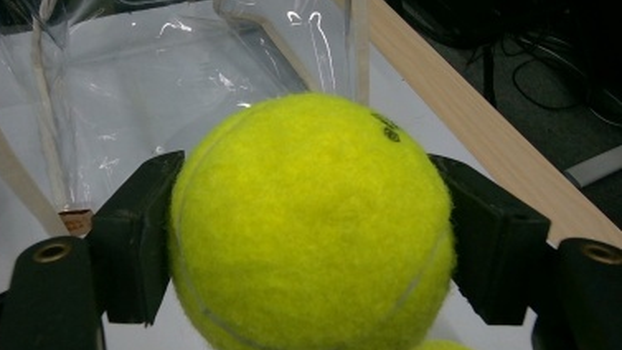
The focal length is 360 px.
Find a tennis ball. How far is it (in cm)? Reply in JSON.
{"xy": [312, 255], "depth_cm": 6.4}
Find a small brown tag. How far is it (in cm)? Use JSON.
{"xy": [76, 218], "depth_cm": 21.6}
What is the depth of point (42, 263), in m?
0.06
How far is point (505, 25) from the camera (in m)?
1.44
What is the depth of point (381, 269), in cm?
6.5
